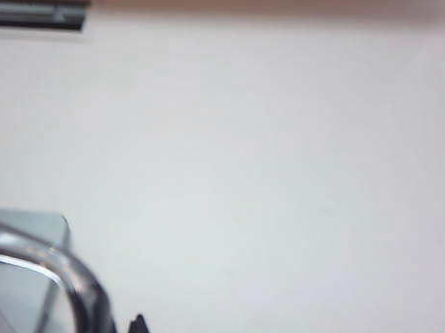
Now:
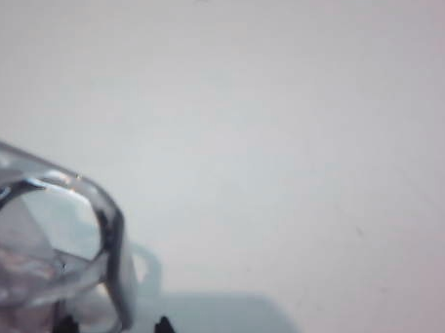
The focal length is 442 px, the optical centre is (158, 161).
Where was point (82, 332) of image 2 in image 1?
out of view
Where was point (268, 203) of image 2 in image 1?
out of view
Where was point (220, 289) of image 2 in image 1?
out of view
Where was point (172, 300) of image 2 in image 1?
out of view
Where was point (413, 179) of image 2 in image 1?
out of view
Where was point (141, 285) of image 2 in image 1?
out of view
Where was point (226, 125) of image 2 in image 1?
out of view
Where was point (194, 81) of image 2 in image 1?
[325, 294]
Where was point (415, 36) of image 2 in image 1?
out of view
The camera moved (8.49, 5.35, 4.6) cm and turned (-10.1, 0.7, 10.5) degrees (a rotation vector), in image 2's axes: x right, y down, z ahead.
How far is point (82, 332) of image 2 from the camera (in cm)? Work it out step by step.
Same point in image 1: out of view, so can't triangulate
Estimated depth ~ 16.7 cm
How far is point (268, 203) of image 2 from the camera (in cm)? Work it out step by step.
Same point in image 1: out of view, so can't triangulate
Estimated depth ~ 19.0 cm
